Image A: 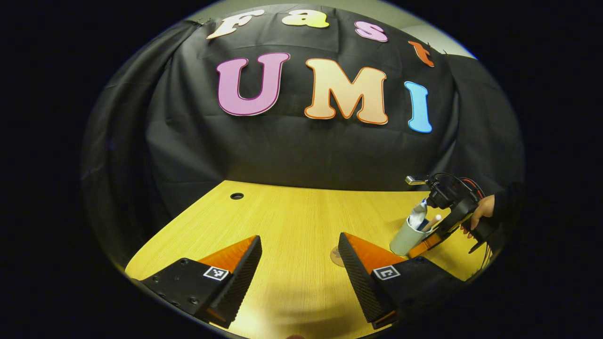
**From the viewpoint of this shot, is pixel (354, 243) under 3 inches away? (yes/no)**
No

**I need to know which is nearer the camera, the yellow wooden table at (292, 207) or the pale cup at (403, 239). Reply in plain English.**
It's the pale cup.

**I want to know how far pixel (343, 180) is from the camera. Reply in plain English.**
I'd estimate 24.7 inches.

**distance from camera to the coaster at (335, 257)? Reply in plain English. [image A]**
Looks like 11.4 inches.

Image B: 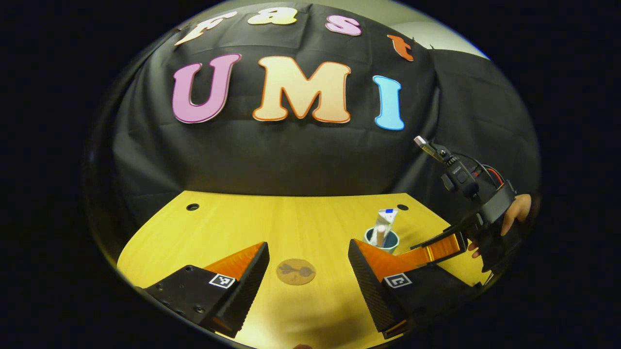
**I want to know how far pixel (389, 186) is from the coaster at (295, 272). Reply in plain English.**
That's roughly 25.2 inches.

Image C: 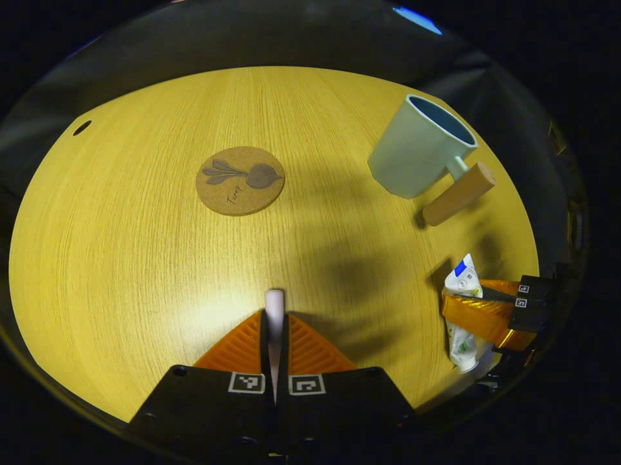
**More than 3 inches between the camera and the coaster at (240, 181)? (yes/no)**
Yes

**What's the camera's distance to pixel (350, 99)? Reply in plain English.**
10.8 inches from the camera.

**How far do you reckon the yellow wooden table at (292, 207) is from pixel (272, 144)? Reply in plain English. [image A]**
I'd say 10.9 inches.

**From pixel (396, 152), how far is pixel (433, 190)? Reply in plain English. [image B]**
I get 15.3 inches.

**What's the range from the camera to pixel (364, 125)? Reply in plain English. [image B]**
Depth: 22.3 inches.

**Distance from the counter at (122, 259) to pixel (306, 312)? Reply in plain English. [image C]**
Close to 6.8 inches.

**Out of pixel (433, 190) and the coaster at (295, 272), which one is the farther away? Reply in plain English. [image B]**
Pixel (433, 190) sits farther back.

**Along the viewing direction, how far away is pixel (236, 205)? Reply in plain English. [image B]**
21.7 inches.

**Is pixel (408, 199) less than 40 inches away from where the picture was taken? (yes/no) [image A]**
Yes

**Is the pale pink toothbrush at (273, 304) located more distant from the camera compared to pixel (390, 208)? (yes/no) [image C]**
No

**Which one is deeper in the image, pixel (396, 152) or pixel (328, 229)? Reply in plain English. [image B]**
Looks like pixel (396, 152).

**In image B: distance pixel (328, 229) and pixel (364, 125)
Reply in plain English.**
Roughly 18.2 inches.

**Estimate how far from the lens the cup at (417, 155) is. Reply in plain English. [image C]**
That's 5.5 inches.

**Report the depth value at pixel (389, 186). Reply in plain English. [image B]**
Around 28.5 inches.

